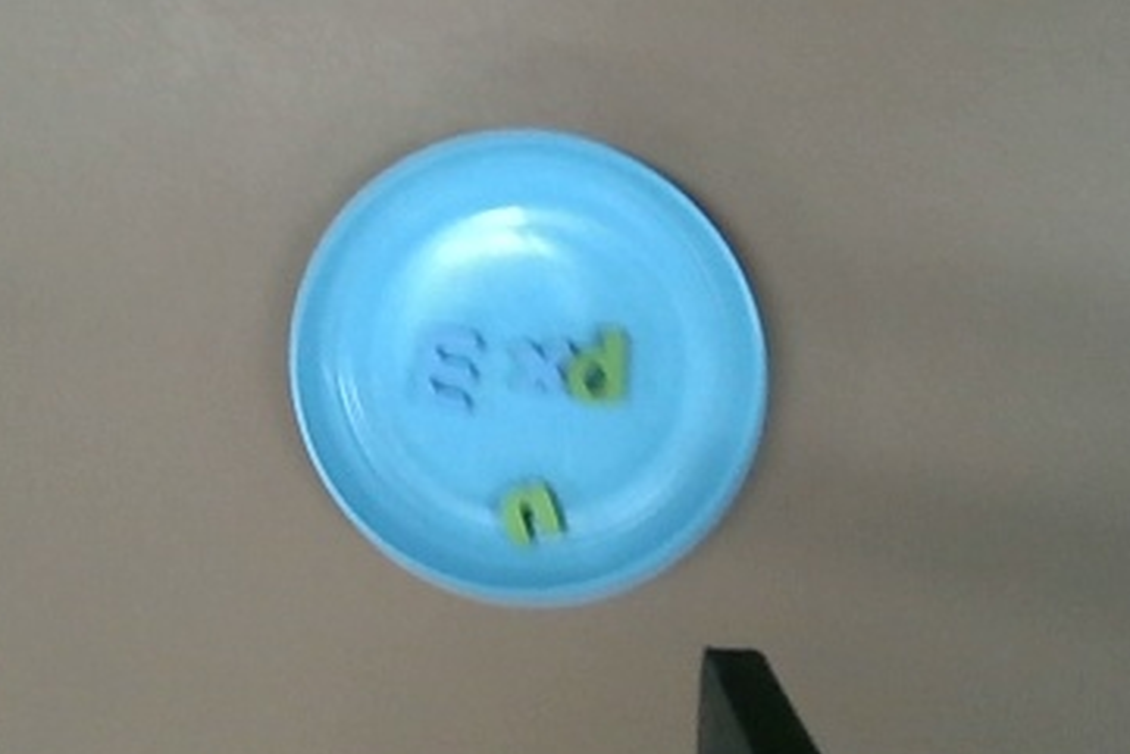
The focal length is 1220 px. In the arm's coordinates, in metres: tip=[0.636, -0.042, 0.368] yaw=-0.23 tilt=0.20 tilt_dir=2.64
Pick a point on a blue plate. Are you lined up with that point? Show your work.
Blue plate: at (527, 361)
Going straight down, the gripper lands at: (559, 369)
Gap right in the picture ≈ -0.013 m
Gap up in the picture ≈ 0.004 m
Picture right, in the arm's axes = (cos(yaw), sin(yaw)) = (cos(-0.23), sin(-0.23)) = (0.974, -0.228)
Picture up, in the arm's axes = (-sin(yaw), cos(yaw)) = (0.228, 0.974)
Move = gap right × picture right + gap up × picture up = -0.013 × (0.974, -0.228) + 0.004 × (0.228, 0.974) = (-0.012, 0.007) m
New position = tip + move = (0.636, -0.042) + (-0.012, 0.007) = (0.624, -0.035) m
Distance to move = √((-0.012)² + 0.007²) = 0.014 m
Lined up (within 0.02 m)? 0.014 < 0.02, so yes
